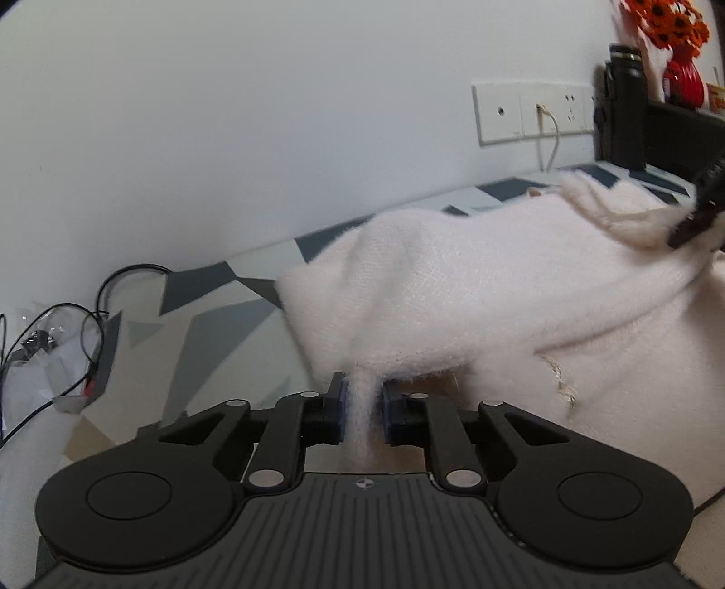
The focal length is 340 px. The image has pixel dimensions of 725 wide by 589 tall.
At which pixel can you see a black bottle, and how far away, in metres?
(623, 104), 0.392 metres

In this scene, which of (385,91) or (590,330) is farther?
(385,91)

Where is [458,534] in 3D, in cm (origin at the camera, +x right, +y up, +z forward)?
(1.6, -3.9, 4.5)

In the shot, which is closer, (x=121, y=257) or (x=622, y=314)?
(x=622, y=314)

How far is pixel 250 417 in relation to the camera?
9.0cm

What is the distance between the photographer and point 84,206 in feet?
1.04

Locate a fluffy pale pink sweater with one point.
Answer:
(476,281)

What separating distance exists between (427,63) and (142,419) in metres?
0.51

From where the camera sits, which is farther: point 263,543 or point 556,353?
point 556,353

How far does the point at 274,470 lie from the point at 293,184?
390 mm

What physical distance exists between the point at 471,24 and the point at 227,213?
0.43m

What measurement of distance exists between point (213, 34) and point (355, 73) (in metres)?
0.18

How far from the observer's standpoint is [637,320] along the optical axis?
164 mm

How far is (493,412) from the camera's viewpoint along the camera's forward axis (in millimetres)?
88

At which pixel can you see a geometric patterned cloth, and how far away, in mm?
[218,313], 324 mm

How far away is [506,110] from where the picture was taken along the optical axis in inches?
16.53

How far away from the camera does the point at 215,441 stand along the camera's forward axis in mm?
70

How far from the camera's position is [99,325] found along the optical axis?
355 mm

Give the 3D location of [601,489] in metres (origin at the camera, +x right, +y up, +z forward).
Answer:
(0.048, -0.038, 0.047)

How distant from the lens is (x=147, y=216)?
0.36 metres

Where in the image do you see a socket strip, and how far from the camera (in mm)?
[530, 111], 429 mm
